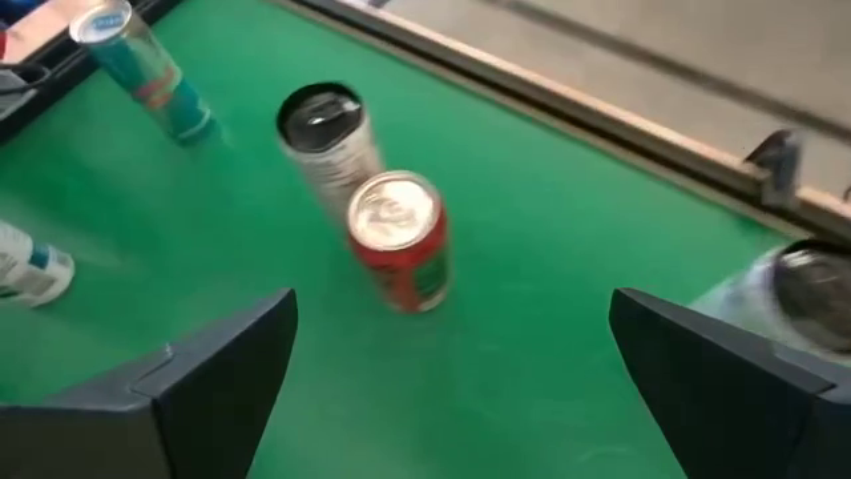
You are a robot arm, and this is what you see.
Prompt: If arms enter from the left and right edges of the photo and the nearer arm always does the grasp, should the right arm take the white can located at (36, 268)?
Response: No

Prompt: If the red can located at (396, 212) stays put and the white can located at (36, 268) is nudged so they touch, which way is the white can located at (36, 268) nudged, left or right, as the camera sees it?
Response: Right

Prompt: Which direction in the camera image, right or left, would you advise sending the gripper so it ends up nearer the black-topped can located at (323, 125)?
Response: Left

